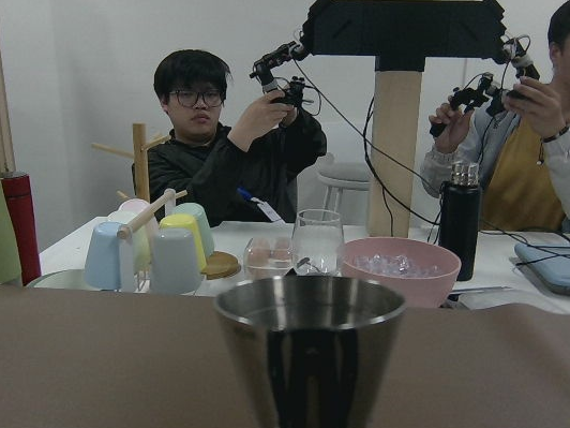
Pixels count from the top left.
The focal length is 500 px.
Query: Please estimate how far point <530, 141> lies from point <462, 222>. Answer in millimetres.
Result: 587 millimetres
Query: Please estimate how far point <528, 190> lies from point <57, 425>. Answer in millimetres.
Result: 1320 millimetres
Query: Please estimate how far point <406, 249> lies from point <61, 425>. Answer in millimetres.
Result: 649 millimetres
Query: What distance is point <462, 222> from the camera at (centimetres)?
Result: 94.2 centimetres
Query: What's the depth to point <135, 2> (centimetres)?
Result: 234.4 centimetres
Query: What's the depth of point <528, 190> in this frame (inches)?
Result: 54.4 inches
